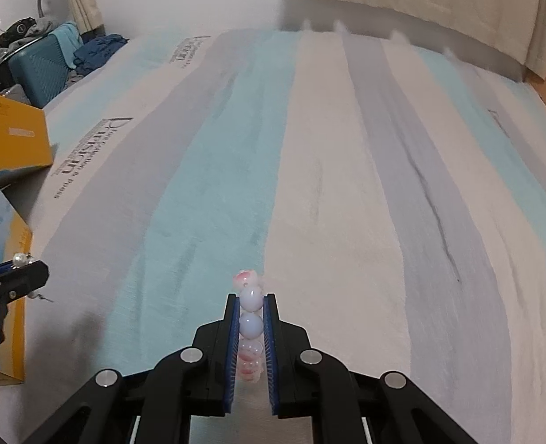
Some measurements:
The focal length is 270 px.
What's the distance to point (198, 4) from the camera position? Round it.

33 inches

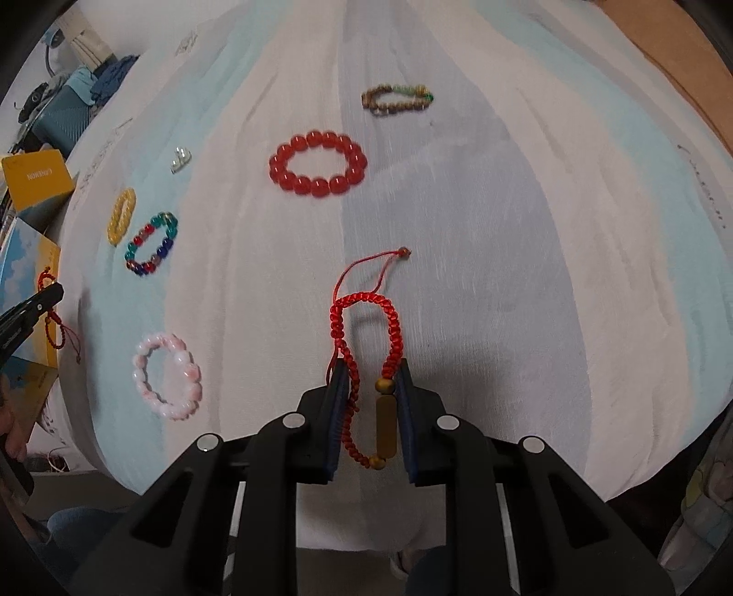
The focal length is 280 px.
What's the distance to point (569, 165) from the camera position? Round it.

7 inches

